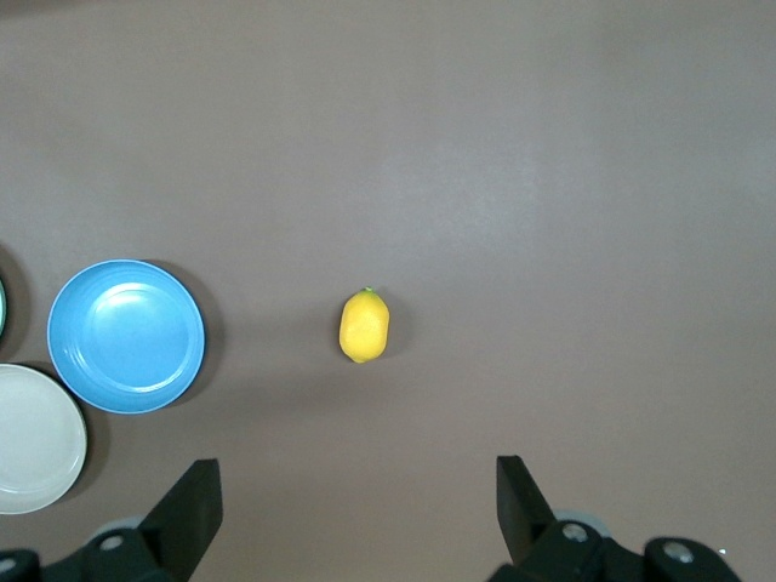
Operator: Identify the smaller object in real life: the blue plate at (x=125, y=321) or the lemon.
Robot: the lemon
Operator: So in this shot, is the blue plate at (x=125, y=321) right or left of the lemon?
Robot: left
